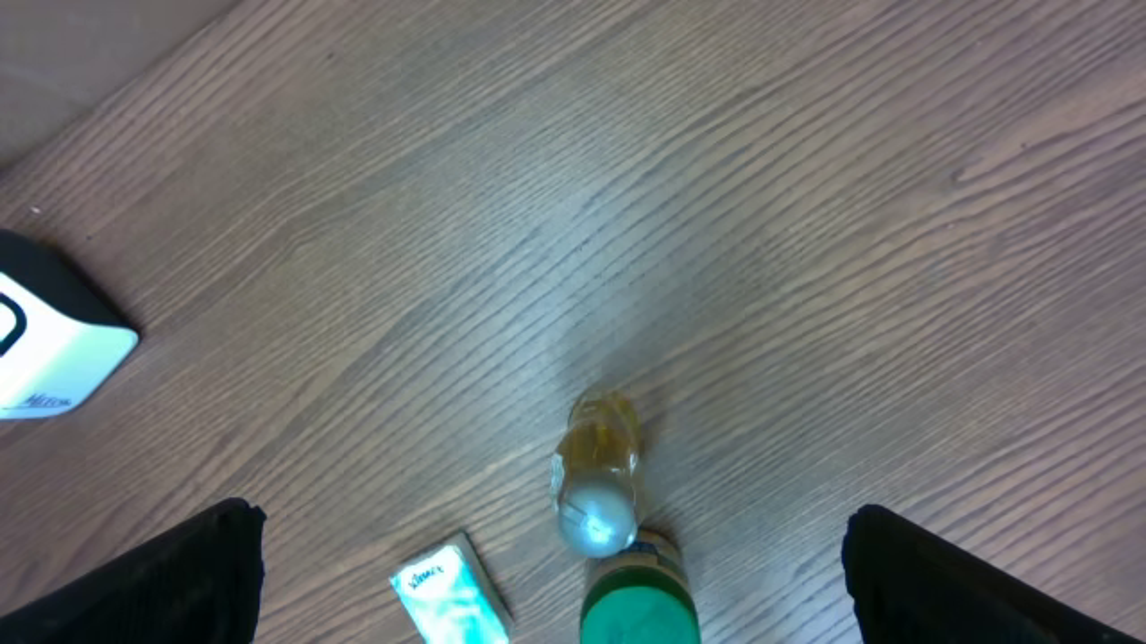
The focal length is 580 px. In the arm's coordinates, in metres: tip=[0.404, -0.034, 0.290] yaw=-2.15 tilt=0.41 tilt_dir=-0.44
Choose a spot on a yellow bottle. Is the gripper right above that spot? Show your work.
Yellow bottle: at (598, 449)
Where the gripper would land: (596, 363)
Error right in the image ~ 0.003 m
Error up in the image ~ -0.029 m
Image right, in the arm's axes = (cos(yaw), sin(yaw)) = (cos(-2.15), sin(-2.15)) = (-0.547, -0.837)
Image up, in the arm's axes = (-sin(yaw), cos(yaw)) = (0.837, -0.547)
Move = error right * image right + error up * image up = 0.003 * (-0.547, -0.837) + (-0.029) * (0.837, -0.547) = (-0.026, 0.013) m
Goal = tip + move = (0.404, -0.034) + (-0.026, 0.013) = (0.378, -0.021) m
Distance to move = sqrt((-0.026)**2 + 0.013**2) = 0.029 m
Lined up (within 0.02 m)? 0.029 >= 0.02, so no
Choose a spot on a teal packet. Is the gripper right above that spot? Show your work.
Teal packet: at (443, 587)
Where the gripper would land: (596, 363)
Error right in the image ~ -0.097 m
Error up in the image ~ -0.146 m
Image right, in the arm's axes = (cos(yaw), sin(yaw)) = (cos(-2.15), sin(-2.15)) = (-0.547, -0.837)
Image up, in the arm's axes = (-sin(yaw), cos(yaw)) = (0.837, -0.547)
Move = error right * image right + error up * image up = -0.097 * (-0.547, -0.837) + (-0.146) * (0.837, -0.547) = (-0.069, 0.161) m
Goal = tip + move = (0.404, -0.034) + (-0.069, 0.161) = (0.335, 0.127) m
Distance to move = sqrt((-0.069)**2 + 0.161**2) = 0.175 m
Lined up (within 0.02 m)? 0.175 >= 0.02, so no
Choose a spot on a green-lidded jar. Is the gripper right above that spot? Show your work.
Green-lidded jar: at (638, 609)
Where the gripper would land: (596, 363)
Error right in the image ~ 0.026 m
Error up in the image ~ -0.123 m
Image right, in the arm's axes = (cos(yaw), sin(yaw)) = (cos(-2.15), sin(-2.15)) = (-0.547, -0.837)
Image up, in the arm's axes = (-sin(yaw), cos(yaw)) = (0.837, -0.547)
Move = error right * image right + error up * image up = 0.026 * (-0.547, -0.837) + (-0.123) * (0.837, -0.547) = (-0.117, 0.046) m
Goal = tip + move = (0.404, -0.034) + (-0.117, 0.046) = (0.287, 0.012) m
Distance to move = sqrt((-0.117)**2 + 0.046**2) = 0.126 m
Lined up (within 0.02 m)? 0.126 >= 0.02, so no
